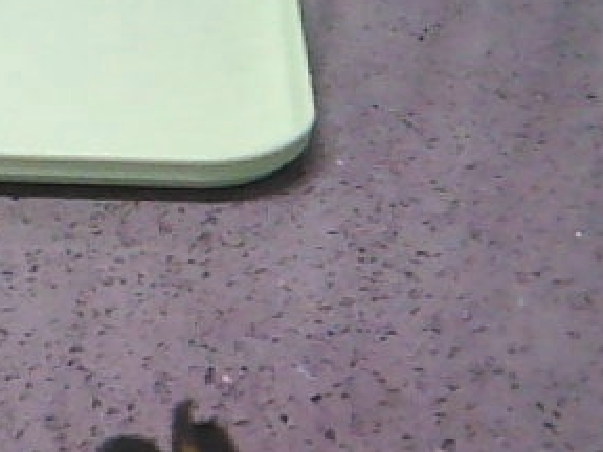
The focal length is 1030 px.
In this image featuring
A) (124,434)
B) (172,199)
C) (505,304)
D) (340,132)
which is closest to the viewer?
(124,434)

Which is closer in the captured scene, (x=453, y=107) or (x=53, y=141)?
(x=53, y=141)

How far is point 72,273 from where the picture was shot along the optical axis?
25.7 centimetres

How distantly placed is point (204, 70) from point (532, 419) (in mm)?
187

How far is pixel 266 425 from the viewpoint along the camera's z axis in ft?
0.710

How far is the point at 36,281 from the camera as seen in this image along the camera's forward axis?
0.252m

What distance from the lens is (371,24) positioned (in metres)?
0.419

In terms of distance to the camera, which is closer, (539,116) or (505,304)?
(505,304)

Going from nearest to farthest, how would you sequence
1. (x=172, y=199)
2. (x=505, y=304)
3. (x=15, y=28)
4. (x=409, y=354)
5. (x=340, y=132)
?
(x=409, y=354), (x=505, y=304), (x=172, y=199), (x=340, y=132), (x=15, y=28)

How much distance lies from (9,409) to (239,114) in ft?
0.494

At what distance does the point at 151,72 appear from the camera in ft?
1.180

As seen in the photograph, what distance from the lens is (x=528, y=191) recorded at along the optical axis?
0.310m

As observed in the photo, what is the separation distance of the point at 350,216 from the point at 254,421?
89 mm

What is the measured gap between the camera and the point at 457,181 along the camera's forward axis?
31.2 cm

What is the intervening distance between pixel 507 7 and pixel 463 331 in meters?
0.229

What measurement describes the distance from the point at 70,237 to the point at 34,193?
0.026 m

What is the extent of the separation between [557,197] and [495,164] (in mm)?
23

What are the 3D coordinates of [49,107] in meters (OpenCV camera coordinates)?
(-0.082, -0.039, 0.330)

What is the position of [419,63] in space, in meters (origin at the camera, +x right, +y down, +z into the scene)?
(0.042, -0.059, 0.386)

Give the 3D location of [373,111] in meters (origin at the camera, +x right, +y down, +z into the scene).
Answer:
(0.023, -0.038, 0.349)

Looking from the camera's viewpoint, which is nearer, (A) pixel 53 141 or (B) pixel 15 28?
(A) pixel 53 141

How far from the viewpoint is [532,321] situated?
256 millimetres

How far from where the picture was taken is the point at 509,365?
241 mm
